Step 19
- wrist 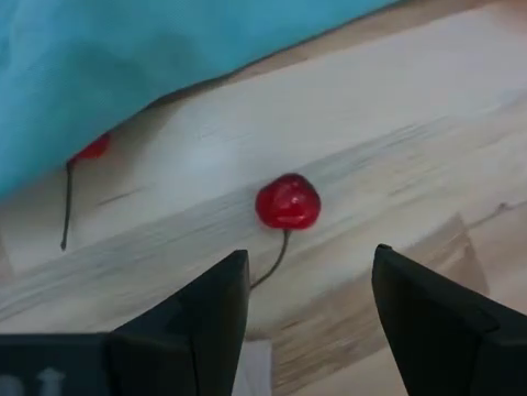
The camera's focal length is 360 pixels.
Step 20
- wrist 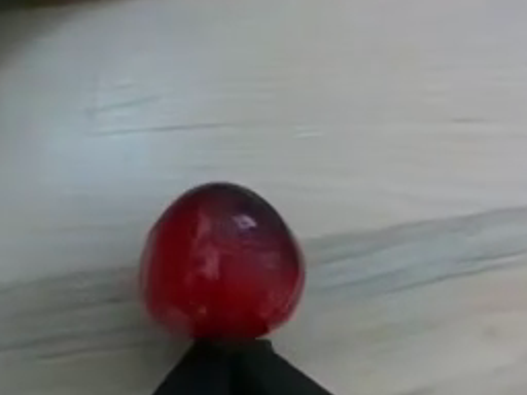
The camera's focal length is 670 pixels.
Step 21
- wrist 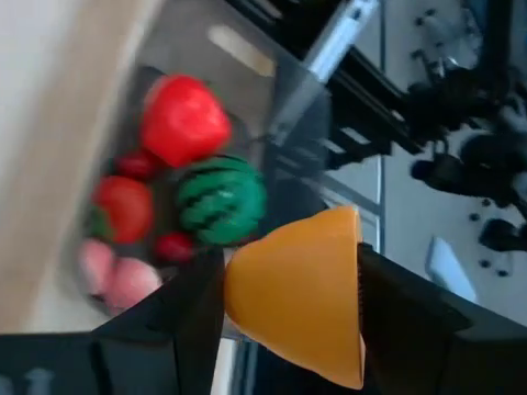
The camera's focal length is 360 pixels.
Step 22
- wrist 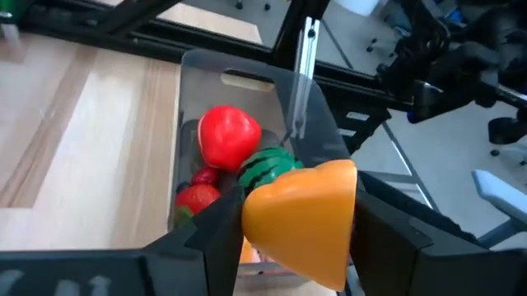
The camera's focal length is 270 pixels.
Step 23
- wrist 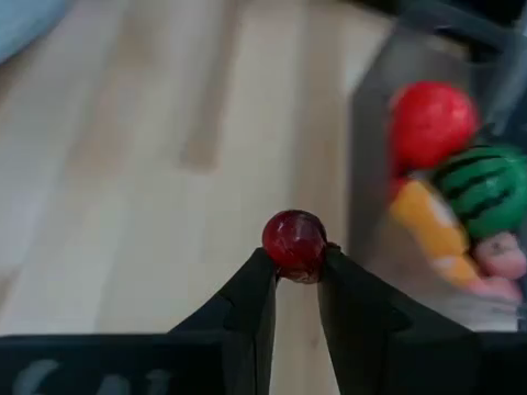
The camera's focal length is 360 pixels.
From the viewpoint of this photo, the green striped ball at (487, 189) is 22.4 cm away.
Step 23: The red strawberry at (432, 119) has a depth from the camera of 22.9 cm.
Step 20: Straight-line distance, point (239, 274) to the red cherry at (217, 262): 0.4 cm.
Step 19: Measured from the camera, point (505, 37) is 19.1 cm away.
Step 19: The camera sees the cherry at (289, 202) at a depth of 14.5 cm.
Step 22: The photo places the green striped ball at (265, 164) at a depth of 20.3 cm.
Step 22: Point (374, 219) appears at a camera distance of 7.7 cm.
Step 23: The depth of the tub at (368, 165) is 24.4 cm.
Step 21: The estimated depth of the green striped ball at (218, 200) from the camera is 22.4 cm.
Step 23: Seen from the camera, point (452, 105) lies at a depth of 22.7 cm.
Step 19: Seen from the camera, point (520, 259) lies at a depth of 17.9 cm.
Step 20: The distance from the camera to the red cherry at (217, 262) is 10.0 cm.
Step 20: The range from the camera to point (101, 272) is 11.0 cm.
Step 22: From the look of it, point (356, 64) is 268.6 cm from the camera.
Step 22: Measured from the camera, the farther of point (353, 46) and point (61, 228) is point (353, 46).
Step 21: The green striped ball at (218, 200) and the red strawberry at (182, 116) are 5.5 cm apart.
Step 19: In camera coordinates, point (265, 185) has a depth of 16.1 cm.
